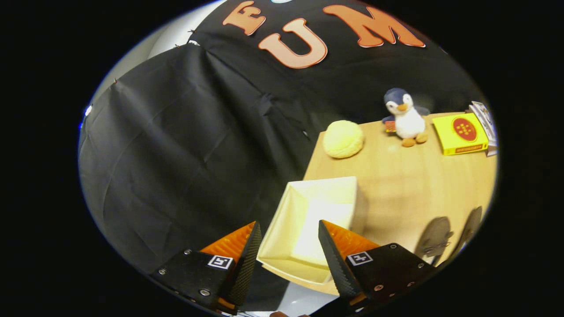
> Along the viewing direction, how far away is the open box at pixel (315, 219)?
443 mm
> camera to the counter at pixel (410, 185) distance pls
311 mm
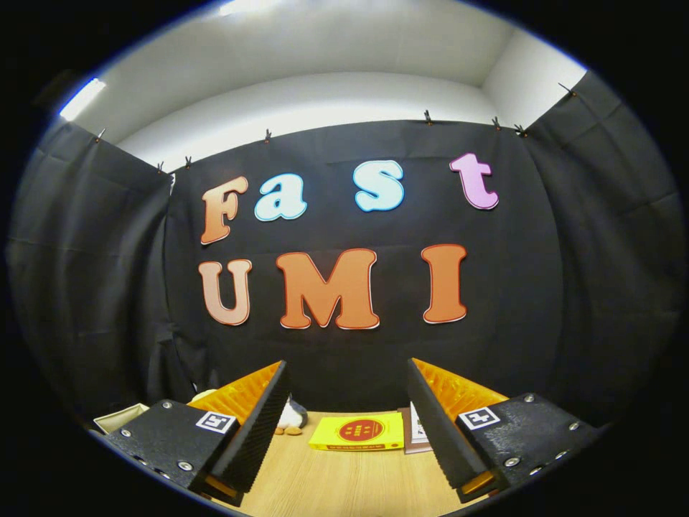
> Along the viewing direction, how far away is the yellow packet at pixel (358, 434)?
466 mm
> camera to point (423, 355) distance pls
718 mm
